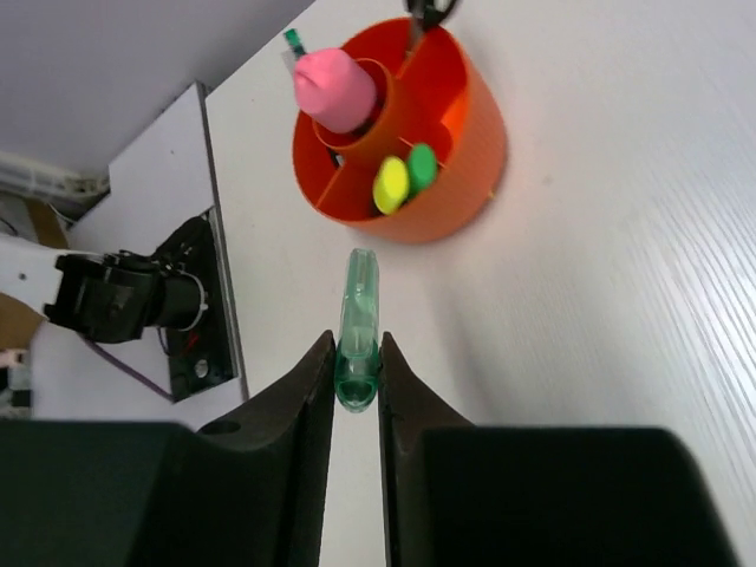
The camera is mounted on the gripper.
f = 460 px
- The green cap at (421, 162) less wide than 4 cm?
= Yes
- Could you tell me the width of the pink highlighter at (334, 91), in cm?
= 5.3
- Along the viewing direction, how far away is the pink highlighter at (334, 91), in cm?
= 26.6
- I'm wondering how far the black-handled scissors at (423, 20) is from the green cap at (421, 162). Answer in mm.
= 97
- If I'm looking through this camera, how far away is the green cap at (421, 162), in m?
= 0.279
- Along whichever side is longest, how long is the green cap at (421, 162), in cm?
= 2.6
